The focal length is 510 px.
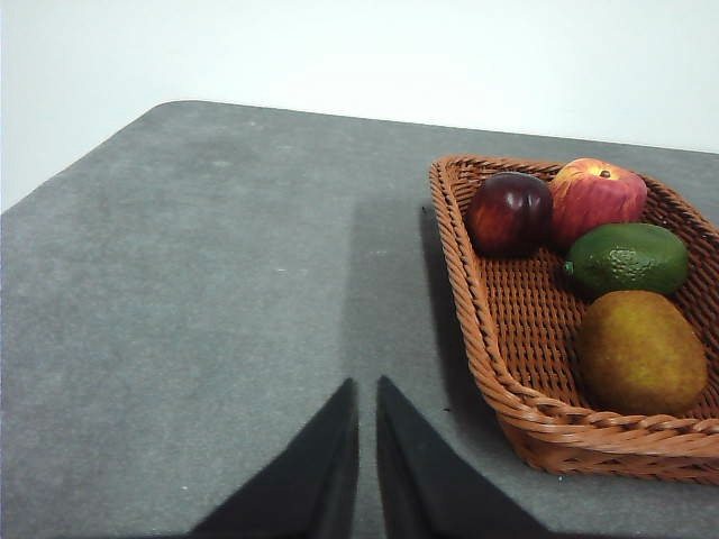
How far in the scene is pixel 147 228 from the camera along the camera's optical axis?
15.97 inches

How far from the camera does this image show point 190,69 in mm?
671

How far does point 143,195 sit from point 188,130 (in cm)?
18.8

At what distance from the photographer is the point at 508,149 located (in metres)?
0.65

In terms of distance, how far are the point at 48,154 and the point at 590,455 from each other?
77.6cm

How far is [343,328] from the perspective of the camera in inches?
12.74

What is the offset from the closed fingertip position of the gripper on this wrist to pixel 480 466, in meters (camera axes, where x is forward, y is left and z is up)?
(0.122, -0.053, -0.064)

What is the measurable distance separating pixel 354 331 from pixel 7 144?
2.158 feet

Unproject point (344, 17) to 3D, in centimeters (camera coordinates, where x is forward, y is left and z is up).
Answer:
(64.1, 3.0, 31.7)

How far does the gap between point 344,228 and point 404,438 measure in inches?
13.88

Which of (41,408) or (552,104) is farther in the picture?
(552,104)

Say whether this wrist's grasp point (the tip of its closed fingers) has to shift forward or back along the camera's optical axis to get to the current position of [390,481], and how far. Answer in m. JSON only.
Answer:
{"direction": "back", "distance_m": 0.022}

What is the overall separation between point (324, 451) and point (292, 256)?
1.017 ft

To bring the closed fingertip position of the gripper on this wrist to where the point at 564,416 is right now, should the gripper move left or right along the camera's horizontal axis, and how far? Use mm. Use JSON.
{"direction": "right", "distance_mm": 75}

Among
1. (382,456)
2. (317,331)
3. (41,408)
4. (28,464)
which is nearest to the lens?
(382,456)

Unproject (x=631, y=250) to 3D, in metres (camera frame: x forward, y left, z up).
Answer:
(0.327, -0.168, 0.012)

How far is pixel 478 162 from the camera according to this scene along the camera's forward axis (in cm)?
42.8

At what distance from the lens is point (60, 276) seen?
0.34 meters

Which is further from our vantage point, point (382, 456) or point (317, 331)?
point (317, 331)

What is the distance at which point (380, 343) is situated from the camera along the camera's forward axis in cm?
31.5

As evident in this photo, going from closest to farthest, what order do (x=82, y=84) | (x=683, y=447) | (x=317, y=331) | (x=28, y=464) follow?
(x=683, y=447) < (x=28, y=464) < (x=317, y=331) < (x=82, y=84)

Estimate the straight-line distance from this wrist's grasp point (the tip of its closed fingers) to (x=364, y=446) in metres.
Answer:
0.14

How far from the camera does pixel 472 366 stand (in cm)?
22.4

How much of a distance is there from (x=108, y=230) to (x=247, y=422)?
229mm

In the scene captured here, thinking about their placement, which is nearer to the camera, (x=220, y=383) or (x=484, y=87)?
(x=220, y=383)

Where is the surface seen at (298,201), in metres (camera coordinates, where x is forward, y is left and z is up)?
(0.471, 0.065, 0.064)

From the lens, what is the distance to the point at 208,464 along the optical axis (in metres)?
0.23
